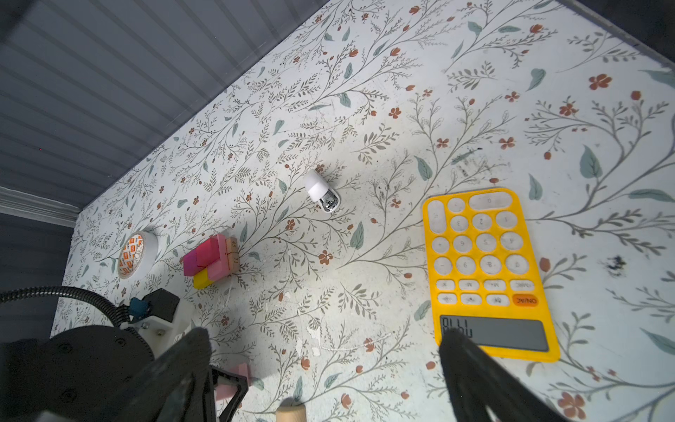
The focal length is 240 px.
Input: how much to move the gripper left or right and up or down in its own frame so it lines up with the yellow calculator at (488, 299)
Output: right 0.144 metres, down 0.073 metres
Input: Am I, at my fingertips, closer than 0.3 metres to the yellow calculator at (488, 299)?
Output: yes
